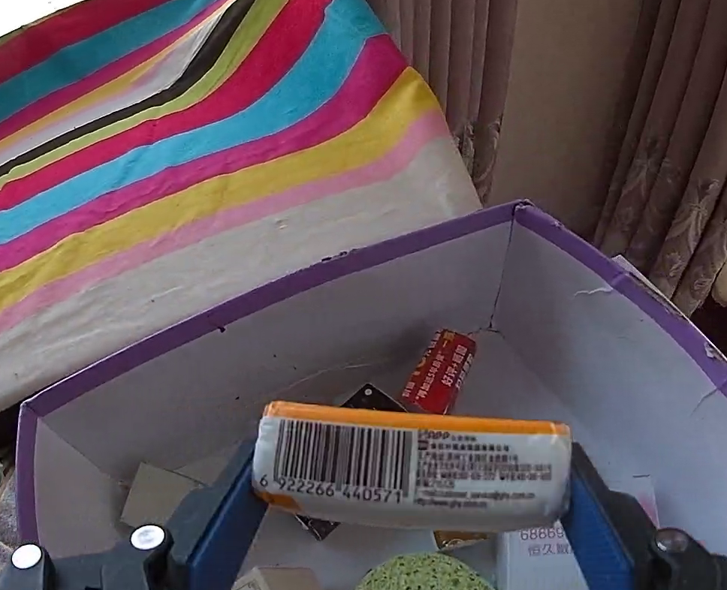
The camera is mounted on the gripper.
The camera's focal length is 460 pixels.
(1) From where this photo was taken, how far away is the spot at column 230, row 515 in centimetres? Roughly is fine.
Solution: 8
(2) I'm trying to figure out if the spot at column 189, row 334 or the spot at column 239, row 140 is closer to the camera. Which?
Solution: spot at column 189, row 334
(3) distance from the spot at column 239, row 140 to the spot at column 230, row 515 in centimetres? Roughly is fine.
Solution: 32
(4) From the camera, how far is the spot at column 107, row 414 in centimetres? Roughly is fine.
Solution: 21
